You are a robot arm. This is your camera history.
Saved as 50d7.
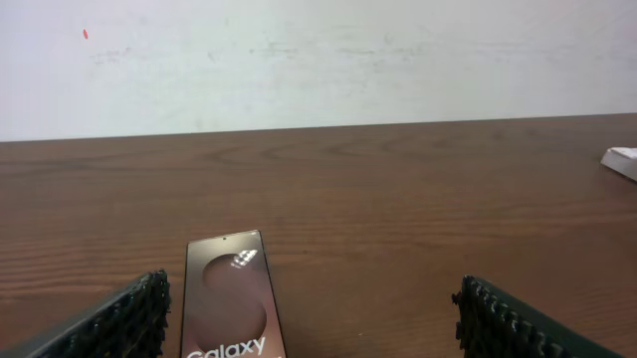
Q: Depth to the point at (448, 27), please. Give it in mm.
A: Approximately 589 millimetres.
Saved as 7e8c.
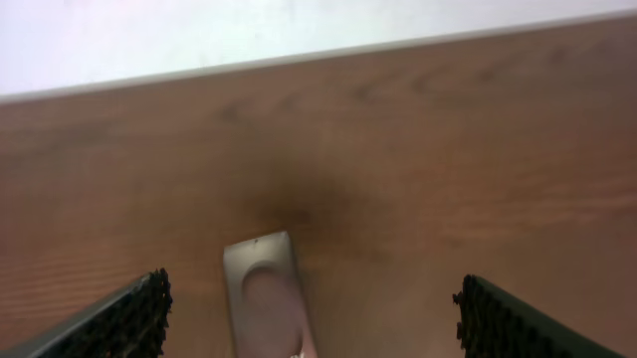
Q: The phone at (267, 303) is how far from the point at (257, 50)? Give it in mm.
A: Approximately 370 millimetres.
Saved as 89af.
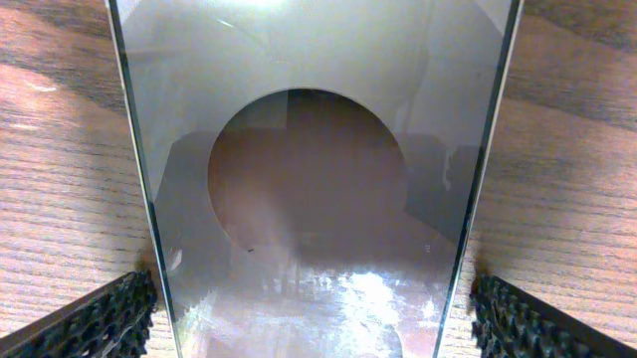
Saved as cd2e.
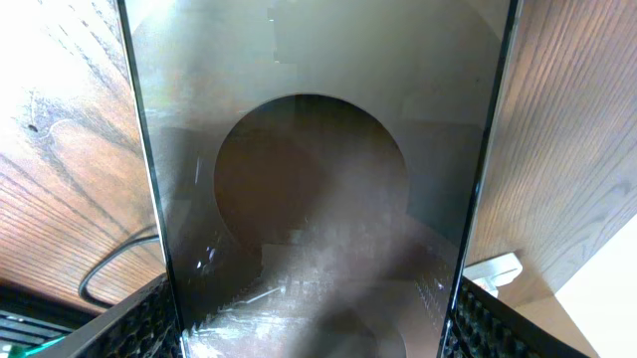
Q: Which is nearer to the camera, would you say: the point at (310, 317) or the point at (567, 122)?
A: The point at (310, 317).
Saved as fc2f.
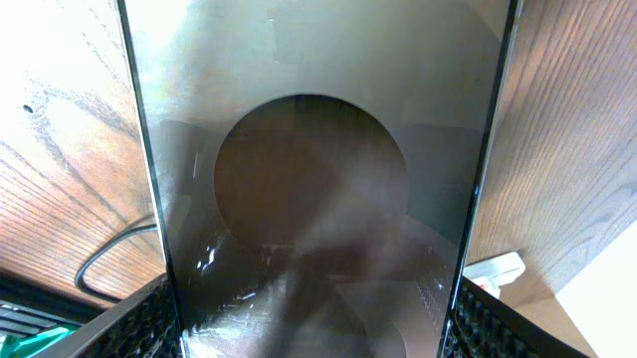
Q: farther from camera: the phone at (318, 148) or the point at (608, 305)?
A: The point at (608, 305).
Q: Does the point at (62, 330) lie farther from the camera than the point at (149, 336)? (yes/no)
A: Yes.
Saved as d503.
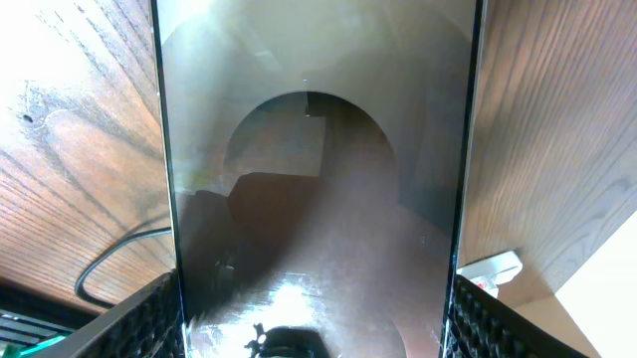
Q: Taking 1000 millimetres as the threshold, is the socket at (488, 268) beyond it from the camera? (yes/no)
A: No.
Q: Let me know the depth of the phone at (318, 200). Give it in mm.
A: Approximately 80 millimetres.
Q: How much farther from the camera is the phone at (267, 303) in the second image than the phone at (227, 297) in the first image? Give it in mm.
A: 51 millimetres.
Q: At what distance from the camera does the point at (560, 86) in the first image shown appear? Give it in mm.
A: Approximately 718 millimetres.
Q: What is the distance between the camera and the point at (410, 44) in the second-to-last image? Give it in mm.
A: Approximately 69 millimetres.
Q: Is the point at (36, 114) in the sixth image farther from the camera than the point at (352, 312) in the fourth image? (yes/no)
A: Yes.
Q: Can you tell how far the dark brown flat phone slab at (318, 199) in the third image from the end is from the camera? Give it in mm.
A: Approximately 79 millimetres.
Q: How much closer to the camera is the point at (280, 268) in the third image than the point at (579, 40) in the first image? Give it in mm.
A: 586 millimetres.
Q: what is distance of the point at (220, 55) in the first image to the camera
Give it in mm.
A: Approximately 525 millimetres.
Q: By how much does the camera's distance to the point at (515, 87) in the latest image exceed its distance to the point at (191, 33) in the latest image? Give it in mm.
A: Approximately 177 millimetres.
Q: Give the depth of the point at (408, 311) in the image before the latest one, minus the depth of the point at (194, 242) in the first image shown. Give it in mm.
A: -256 millimetres.
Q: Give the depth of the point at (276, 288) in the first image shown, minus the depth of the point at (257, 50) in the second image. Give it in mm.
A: -197 millimetres.
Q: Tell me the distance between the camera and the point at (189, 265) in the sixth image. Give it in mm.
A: Approximately 85 millimetres.
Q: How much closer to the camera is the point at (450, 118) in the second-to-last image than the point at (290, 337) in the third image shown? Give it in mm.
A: 21 millimetres.
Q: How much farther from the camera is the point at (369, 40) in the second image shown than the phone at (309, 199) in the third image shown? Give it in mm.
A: 444 millimetres.
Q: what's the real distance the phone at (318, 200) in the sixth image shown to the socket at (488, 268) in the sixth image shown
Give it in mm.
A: Approximately 507 millimetres.
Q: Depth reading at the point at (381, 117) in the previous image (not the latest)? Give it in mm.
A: Approximately 73 millimetres.
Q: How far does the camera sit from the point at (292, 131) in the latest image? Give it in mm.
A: Approximately 76 millimetres.
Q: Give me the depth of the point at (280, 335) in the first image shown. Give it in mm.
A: Approximately 254 millimetres.
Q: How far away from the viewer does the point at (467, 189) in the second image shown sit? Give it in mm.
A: Approximately 401 millimetres.
